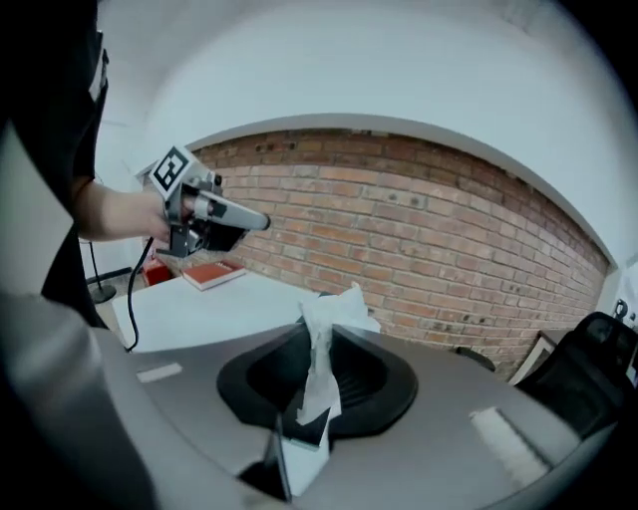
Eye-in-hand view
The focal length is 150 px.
Question: Distance, pixel x=250, y=316 to pixel x=215, y=207 in cm? Round it.
Answer: approx. 39 cm

Question: Assess if pixel x=360, y=229 is at a larger distance from the camera than pixel x=215, y=207.
Answer: yes

Question: Which of these two is further from the camera: pixel x=250, y=316, pixel x=412, y=337?
Answer: pixel x=412, y=337

Question: I want to know how far pixel x=421, y=309 is from the camera. I need it in cm. Round it.
Answer: approx. 55 cm

Question: Which of pixel x=366, y=128 and pixel x=445, y=328 is at the greater distance from the camera?
Answer: pixel x=445, y=328

